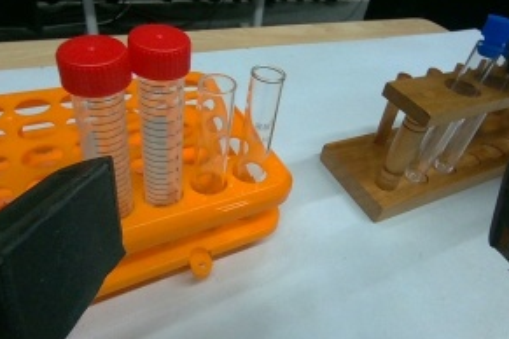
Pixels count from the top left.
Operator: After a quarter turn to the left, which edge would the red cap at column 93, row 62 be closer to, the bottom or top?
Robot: bottom
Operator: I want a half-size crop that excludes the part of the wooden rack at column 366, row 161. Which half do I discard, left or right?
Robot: right
